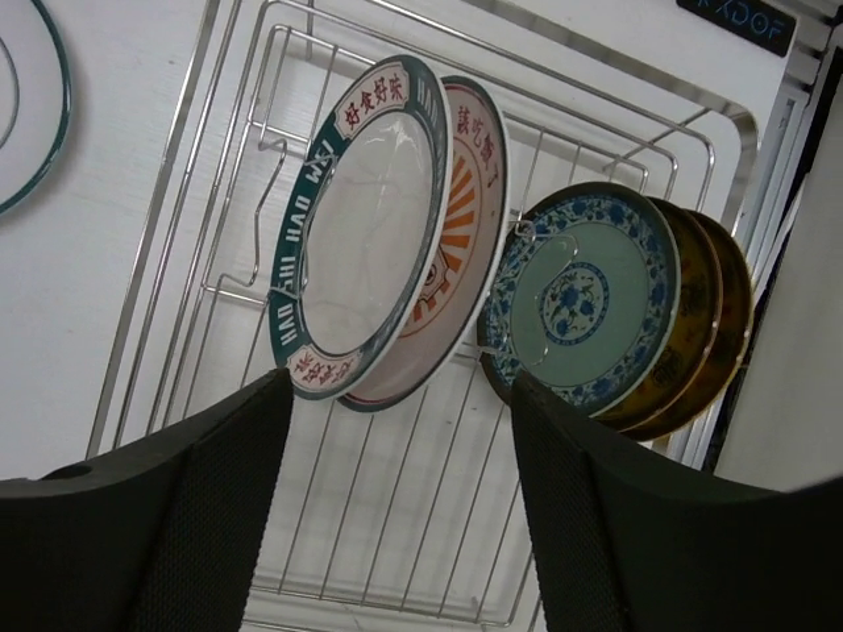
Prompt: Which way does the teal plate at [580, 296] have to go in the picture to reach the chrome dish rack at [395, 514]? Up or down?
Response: down

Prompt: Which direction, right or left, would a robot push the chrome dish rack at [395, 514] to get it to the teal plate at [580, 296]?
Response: right

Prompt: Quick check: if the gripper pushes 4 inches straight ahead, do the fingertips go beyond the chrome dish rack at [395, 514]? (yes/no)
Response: yes

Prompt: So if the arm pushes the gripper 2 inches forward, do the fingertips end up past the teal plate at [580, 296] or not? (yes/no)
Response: no

